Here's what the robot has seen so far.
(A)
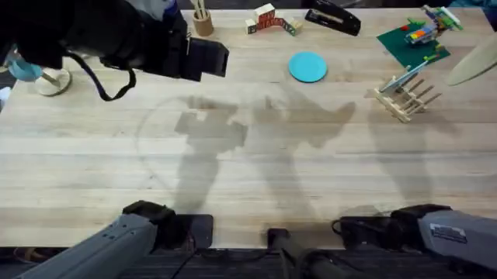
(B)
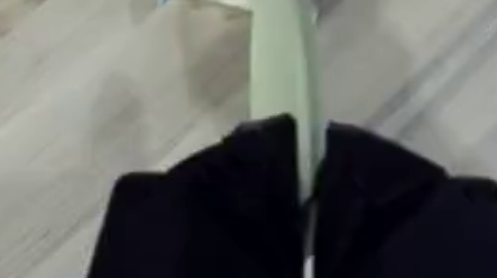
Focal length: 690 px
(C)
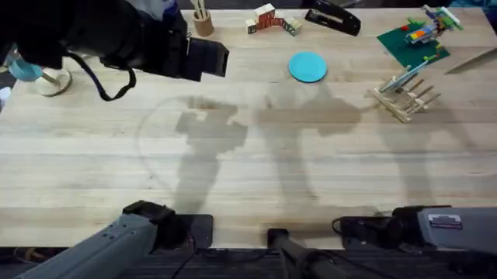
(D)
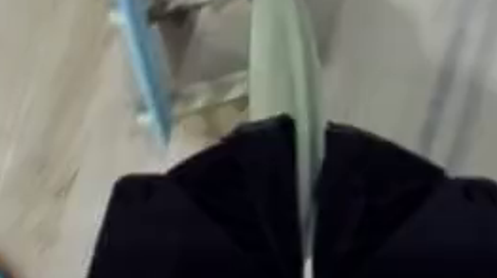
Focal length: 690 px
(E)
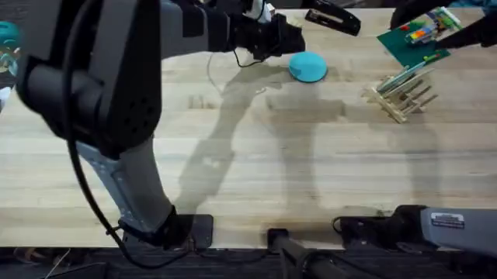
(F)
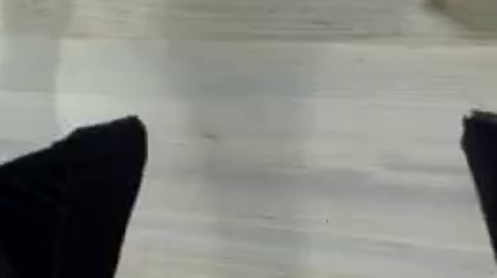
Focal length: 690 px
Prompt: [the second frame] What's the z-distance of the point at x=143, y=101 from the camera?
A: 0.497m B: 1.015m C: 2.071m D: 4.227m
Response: A

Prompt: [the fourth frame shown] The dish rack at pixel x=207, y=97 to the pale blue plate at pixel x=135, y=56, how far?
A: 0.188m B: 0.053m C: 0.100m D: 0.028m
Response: C

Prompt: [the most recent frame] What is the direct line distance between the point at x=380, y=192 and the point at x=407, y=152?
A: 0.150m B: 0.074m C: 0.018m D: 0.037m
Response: D

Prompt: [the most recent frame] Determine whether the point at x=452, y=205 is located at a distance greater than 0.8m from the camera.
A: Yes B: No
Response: B

